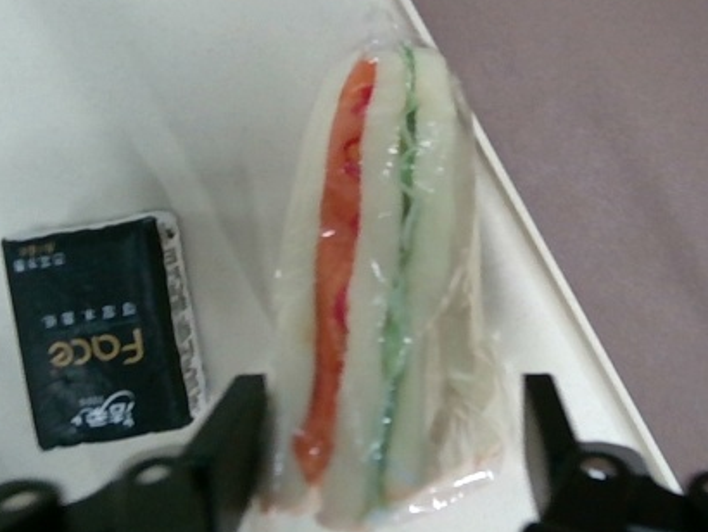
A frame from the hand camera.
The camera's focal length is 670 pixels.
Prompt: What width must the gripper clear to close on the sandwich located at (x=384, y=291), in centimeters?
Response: 6

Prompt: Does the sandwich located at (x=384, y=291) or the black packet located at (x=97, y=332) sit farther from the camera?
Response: black packet

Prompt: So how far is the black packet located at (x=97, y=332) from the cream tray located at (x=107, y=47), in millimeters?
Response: 104

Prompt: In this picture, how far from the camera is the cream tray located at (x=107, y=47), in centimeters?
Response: 25

